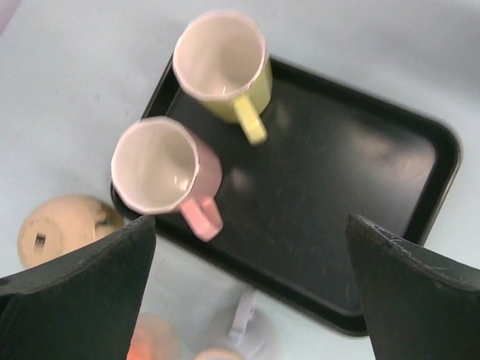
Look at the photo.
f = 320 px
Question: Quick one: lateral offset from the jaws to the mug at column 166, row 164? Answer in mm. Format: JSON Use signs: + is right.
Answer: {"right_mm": -85}

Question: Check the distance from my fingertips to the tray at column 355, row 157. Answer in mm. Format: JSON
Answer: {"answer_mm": 246}

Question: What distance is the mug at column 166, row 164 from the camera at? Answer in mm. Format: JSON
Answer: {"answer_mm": 322}

